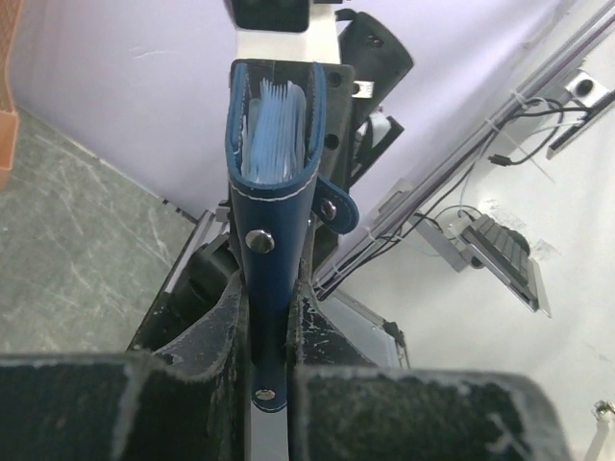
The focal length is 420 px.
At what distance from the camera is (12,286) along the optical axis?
1.557 feet

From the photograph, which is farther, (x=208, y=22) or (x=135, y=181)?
(x=135, y=181)

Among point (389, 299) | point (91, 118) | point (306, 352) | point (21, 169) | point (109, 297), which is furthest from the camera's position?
point (389, 299)

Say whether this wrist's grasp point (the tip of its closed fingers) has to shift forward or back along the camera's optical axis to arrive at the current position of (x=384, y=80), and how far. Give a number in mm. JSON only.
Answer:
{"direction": "forward", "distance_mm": 145}

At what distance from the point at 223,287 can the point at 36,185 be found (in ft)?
1.105

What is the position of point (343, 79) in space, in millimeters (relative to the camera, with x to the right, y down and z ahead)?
(18, -75, 206)

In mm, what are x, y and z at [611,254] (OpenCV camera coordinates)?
(805, 63, 1113)

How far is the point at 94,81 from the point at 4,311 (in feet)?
1.523

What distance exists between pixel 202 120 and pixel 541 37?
626mm

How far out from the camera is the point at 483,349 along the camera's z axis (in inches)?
49.20

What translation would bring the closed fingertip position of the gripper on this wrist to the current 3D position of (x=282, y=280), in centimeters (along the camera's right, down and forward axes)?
(0.4, -0.5, -4.0)

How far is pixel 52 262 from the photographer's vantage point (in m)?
0.533

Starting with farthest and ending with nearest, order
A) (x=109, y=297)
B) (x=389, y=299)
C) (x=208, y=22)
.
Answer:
(x=389, y=299)
(x=208, y=22)
(x=109, y=297)

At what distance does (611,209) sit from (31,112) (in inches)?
51.79

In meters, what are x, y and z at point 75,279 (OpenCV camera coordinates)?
(-0.309, 0.065, 0.539)

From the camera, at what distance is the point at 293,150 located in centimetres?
10.2

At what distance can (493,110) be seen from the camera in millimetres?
747

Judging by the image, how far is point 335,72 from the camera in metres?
0.207

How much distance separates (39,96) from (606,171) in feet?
4.010

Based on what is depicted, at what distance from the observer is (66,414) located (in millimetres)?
31

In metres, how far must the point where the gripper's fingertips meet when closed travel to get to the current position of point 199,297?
0.449

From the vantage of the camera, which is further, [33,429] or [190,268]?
[190,268]

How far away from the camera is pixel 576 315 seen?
4.009 ft

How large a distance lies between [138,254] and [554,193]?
3.109 feet

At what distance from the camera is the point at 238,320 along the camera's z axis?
0.320 feet

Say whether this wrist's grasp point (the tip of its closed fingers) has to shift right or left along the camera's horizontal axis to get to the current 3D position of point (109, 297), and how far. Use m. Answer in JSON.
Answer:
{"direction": "left", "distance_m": 0.260}
